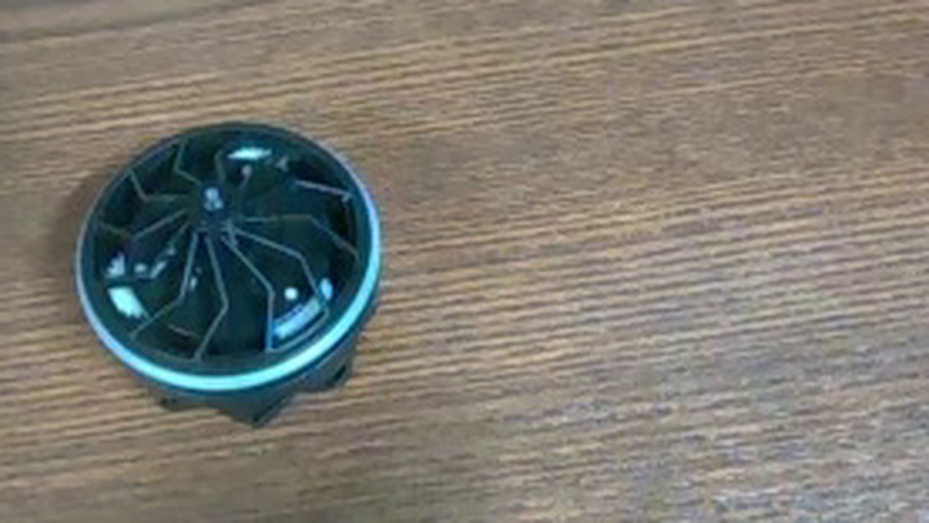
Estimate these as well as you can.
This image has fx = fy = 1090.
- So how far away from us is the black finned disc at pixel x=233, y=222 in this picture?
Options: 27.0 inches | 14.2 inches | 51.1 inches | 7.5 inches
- 7.5 inches
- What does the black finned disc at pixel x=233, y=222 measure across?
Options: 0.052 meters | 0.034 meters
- 0.052 meters
